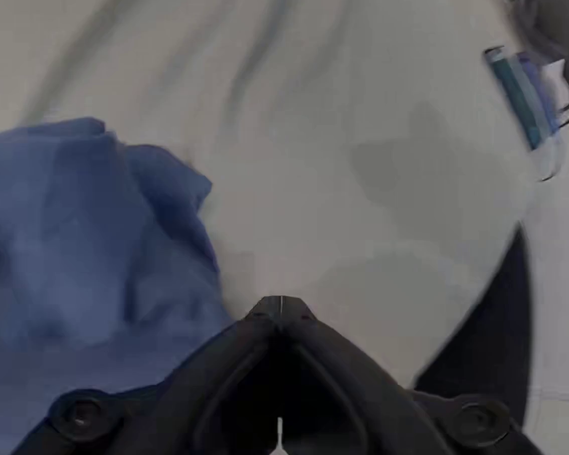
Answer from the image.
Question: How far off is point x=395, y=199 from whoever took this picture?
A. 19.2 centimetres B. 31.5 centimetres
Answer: A

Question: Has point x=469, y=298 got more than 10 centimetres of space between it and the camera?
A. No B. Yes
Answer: B

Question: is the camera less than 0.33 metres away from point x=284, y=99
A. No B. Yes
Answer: B

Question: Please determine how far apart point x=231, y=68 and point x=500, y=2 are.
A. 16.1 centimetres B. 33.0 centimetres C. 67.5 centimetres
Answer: C

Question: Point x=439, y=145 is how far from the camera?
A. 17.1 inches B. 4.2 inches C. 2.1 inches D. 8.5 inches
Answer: D

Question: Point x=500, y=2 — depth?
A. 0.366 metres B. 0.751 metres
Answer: A

